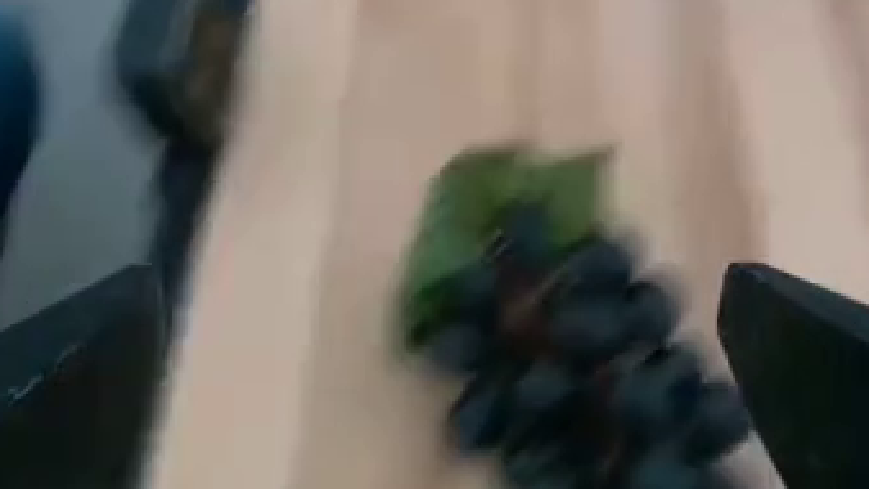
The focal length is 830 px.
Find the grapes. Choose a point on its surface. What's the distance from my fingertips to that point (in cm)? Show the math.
Where the fingertips would meet: pixel (441, 295), depth ≈ 10.9 cm
Grapes: pixel (590, 382), depth ≈ 20.6 cm
Ahead = object depth - fingertip depth = 20.6 - 10.9 = 9.7 cm
Right of the fingertips ≈ 4.6 cm
Down from the fingertips ≈ 3.8 cm
Distance = √(ahead² + right² + down²) = √(9.7² + 4.6² + 3.8²) = 11.4 cm
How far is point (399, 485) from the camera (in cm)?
23.6
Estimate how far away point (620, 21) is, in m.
0.31
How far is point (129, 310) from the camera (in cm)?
9.2
